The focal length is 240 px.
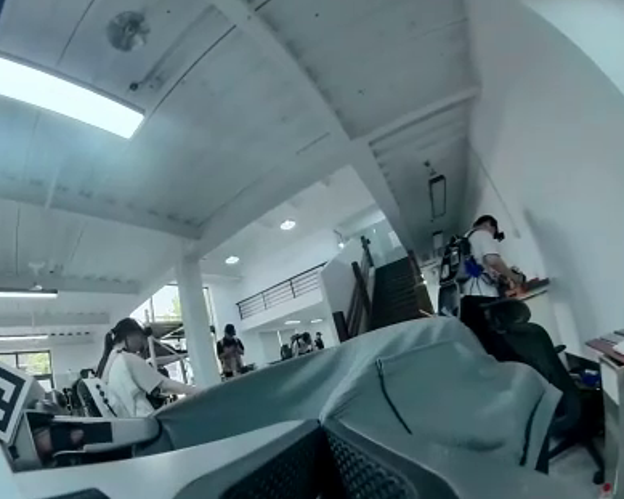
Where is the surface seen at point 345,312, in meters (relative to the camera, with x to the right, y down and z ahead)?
(0.628, 1.153, 4.352)

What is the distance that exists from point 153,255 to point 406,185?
3.735 metres

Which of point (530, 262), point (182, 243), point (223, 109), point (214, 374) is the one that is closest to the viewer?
point (223, 109)

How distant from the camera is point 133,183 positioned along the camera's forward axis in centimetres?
201.1

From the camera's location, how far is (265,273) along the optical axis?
5.788m

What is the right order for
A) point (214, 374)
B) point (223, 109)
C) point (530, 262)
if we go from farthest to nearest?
point (214, 374)
point (530, 262)
point (223, 109)

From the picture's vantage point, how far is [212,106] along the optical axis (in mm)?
1673

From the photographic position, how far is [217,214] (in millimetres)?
2832

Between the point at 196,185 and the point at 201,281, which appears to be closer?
the point at 196,185

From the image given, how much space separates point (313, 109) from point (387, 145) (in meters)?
0.976

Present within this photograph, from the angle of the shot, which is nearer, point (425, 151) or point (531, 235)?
point (531, 235)

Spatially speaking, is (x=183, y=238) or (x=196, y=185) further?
(x=183, y=238)

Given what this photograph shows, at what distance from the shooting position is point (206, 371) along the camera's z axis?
8.209 ft

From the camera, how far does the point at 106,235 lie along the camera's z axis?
2416mm

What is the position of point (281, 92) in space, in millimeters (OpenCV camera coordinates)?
(-230, -1189, 1733)

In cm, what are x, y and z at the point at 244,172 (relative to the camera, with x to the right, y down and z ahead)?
(-66.8, -78.2, 241.4)

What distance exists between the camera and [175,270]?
3.024 metres

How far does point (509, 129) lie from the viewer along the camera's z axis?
61.22 inches

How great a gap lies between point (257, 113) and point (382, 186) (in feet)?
5.293

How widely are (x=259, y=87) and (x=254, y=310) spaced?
4852 millimetres

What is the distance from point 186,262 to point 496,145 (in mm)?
3692

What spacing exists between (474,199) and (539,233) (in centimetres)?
175.6

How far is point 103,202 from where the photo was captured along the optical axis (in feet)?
6.555
